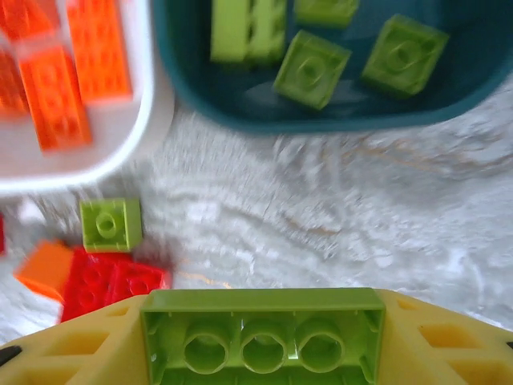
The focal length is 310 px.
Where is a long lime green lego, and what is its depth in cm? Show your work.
Location: (305, 336)
Opposite edges: (146, 336), (380, 336)
Span in pixels = 380 - 146 = 234 px
Physical span: about 6.1 cm
Distance = focal length * physical span / span in pixels = 310 * 6.1 / 234 = 8.1 cm
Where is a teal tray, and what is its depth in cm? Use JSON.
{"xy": [239, 99], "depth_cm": 20.0}
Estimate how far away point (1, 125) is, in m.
0.219
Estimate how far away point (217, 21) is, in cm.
17.0
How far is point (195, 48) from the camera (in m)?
0.174
